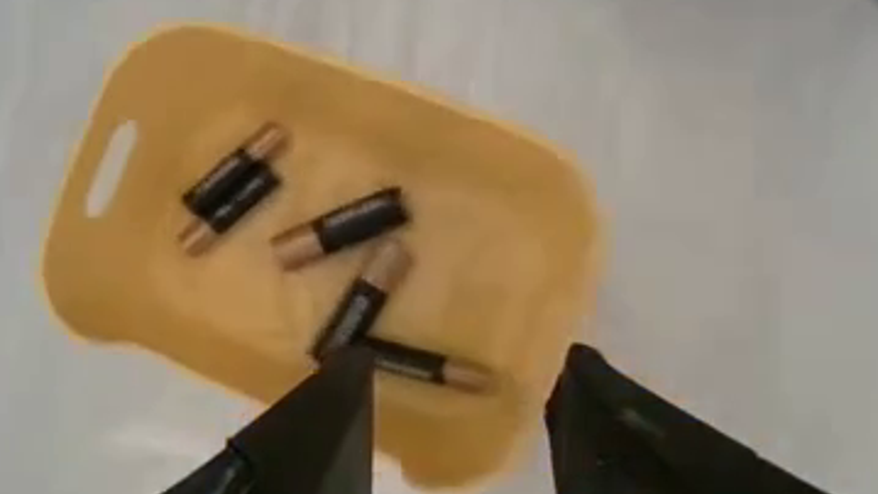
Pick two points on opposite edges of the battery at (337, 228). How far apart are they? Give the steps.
Physical size: about 4.8 cm
Edges: (277, 253), (402, 203)
Size in pixels = sqrt((402 - 277)^2 + (253 - 203)^2) = 135 px
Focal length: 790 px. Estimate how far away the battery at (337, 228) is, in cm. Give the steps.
Depth = focal length * physical size / size in pixels = 790 * 4.8 / 135 = 28.1 cm
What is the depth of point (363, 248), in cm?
27.8
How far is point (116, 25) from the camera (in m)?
0.303
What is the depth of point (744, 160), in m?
0.264
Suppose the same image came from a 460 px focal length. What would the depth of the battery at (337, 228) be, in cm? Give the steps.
Depth = focal length * physical size / size in pixels = 460 * 4.8 / 135 = 16.4 cm
